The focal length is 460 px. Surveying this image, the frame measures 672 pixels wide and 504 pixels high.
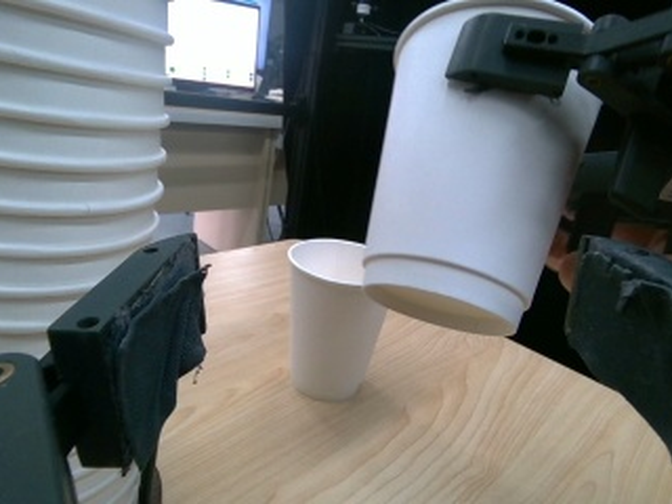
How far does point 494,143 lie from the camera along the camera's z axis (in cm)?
15.4

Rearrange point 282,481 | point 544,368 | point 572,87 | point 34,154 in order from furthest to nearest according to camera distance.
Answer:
point 544,368 → point 282,481 → point 572,87 → point 34,154

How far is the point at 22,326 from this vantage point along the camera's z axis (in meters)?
0.149

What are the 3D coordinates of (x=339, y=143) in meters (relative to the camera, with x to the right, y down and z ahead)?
(0.012, -0.387, 1.636)

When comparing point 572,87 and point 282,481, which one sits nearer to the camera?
point 572,87

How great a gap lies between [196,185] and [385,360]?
160.0 cm

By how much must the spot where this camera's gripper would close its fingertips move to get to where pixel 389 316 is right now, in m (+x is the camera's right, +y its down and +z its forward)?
(0.051, 0.065, 0.406)

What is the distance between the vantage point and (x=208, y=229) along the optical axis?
2448mm

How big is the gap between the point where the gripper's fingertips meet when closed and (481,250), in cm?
5.8

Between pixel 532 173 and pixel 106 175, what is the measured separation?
0.144m

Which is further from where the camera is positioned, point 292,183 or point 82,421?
point 292,183

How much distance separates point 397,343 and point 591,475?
0.645 feet

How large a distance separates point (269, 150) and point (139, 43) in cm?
193.5

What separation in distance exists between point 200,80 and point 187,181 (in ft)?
1.740

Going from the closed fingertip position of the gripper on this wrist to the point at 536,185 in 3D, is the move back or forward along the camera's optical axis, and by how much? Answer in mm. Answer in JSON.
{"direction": "forward", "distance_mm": 44}

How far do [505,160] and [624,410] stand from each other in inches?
14.66

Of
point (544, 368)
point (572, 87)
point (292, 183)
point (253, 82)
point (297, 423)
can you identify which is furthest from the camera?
point (253, 82)

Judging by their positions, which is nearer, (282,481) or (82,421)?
(82,421)

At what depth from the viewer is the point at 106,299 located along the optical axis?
0.072 meters

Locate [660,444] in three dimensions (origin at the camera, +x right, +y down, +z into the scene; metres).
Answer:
(0.267, 0.158, 0.370)

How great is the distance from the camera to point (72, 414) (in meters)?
0.067

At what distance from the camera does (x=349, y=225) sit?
5.600 ft

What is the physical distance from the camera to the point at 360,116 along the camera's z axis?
5.151ft

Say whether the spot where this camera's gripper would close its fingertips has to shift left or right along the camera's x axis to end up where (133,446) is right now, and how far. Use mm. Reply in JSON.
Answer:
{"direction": "left", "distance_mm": 42}

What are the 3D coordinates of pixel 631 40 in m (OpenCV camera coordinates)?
(0.082, -0.058, 0.125)

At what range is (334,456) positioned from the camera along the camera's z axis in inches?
12.05

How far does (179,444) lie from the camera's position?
0.296 metres
